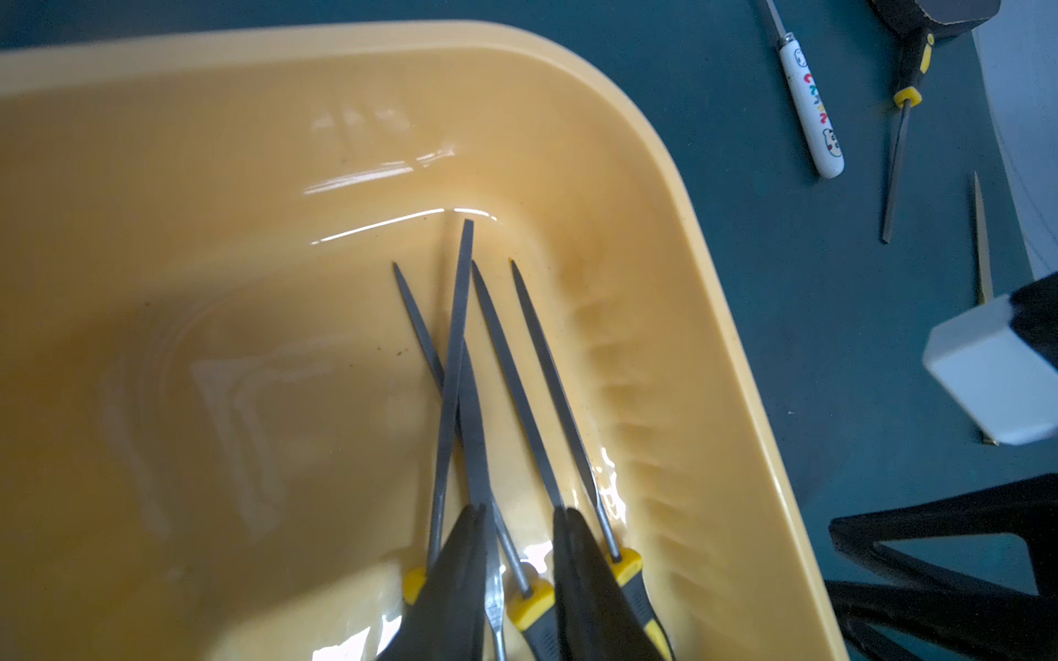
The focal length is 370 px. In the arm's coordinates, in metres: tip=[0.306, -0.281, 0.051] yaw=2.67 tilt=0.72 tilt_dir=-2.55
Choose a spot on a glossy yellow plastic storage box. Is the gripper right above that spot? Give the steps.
Glossy yellow plastic storage box: at (226, 175)
Going straight down, the gripper lands at: (484, 492)
Error right in the picture ~ -0.073 m
Error up in the picture ~ 0.082 m
Picture right, in the arm's axes = (cos(yaw), sin(yaw)) = (cos(2.67), sin(2.67)) = (-0.891, 0.454)
Picture up, in the arm's axes = (-sin(yaw), cos(yaw)) = (-0.454, -0.891)
Move = error right * picture right + error up * picture up = -0.073 * (-0.891, 0.454) + 0.082 * (-0.454, -0.891) = (0.028, -0.106) m
Target = tip + move = (0.306, -0.281) + (0.028, -0.106) = (0.334, -0.387) m
Length of the move = sqrt(0.028**2 + (-0.106)**2) = 0.110 m
Lined up (within 0.02 m)? 0.110 >= 0.02, so no
